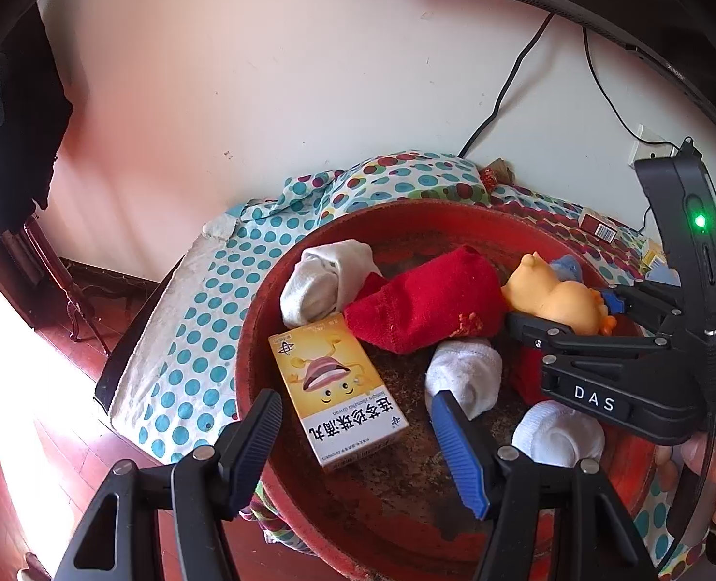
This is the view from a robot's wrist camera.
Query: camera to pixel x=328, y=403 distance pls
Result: 5.8 inches
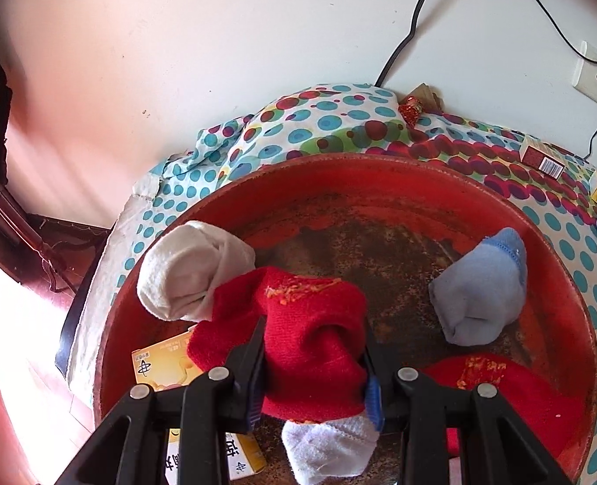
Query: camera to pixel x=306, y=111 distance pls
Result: 10.7 inches
